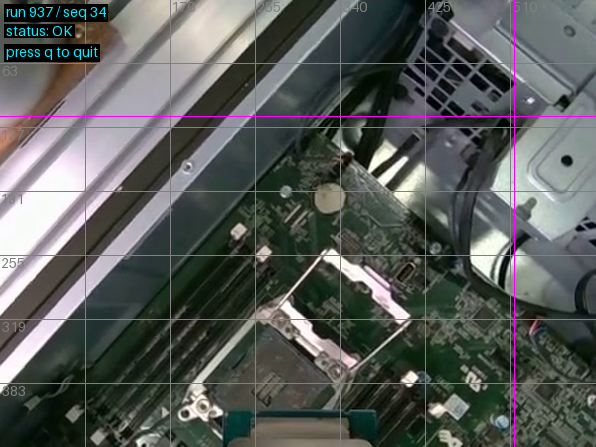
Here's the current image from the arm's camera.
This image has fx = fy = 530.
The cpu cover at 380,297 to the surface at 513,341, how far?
107 mm.
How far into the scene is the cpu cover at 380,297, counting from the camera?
288 mm.
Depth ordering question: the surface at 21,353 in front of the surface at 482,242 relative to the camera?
Yes.
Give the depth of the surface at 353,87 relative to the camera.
371 mm.
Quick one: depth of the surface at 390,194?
345 mm.
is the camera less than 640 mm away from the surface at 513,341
Yes.
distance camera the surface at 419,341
332 mm.
